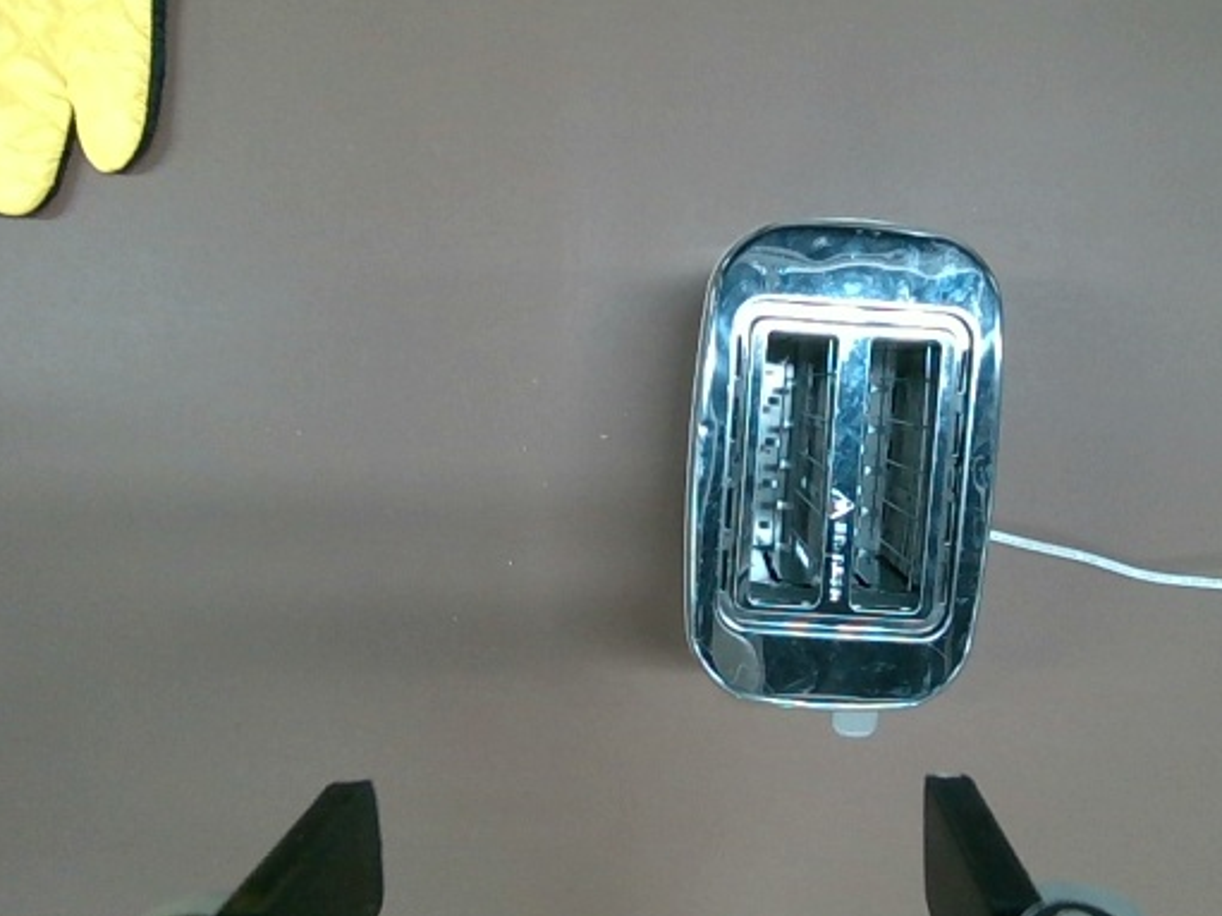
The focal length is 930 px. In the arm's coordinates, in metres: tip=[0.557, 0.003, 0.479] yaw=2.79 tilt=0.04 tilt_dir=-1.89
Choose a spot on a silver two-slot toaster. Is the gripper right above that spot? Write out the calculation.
Silver two-slot toaster: pixel (847, 352)
Where the gripper would land: (688, 531)
Offset right in the picture ≈ 0.081 m
Offset up in the picture ≈ 0.089 m
Picture right, in the arm's axes = (cos(yaw), sin(yaw)) = (cos(2.79), sin(2.79)) = (-0.939, 0.344)
Picture up, in the arm's axes = (-sin(yaw), cos(yaw)) = (-0.344, -0.939)
Move = offset right × picture right + offset up × picture up = 0.081 × (-0.939, 0.344) + 0.089 × (-0.344, -0.939) = (-0.107, -0.056) m
Target = tip + move = (0.557, 0.003) + (-0.107, -0.056) = (0.450, -0.053) m
Distance to move = √((-0.107)² + (-0.056)²) = 0.121 m
Lined up (within 0.02 m)? 0.121 ≥ 0.02, so no
